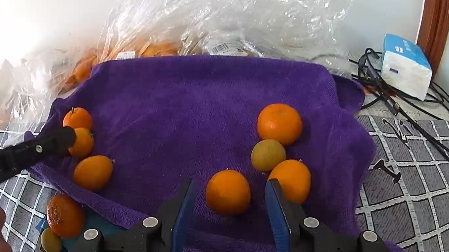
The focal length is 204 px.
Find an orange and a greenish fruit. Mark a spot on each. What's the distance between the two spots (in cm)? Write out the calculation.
Orange: pixel (228, 192), depth: about 12.7 cm
Greenish fruit: pixel (267, 155), depth: about 15.1 cm
Difference across the image: about 3.6 cm
Depth difference = 15.1 - 12.7 = 2.4 cm
Total distance = sqrt(difference across the image^2 + depth difference^2) = sqrt(3.6^2 + 2.4^2) = 4.3 cm
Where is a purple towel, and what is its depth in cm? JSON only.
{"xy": [200, 104], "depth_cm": 22.7}
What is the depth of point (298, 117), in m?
0.17
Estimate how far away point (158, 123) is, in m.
0.21
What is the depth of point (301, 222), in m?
0.08
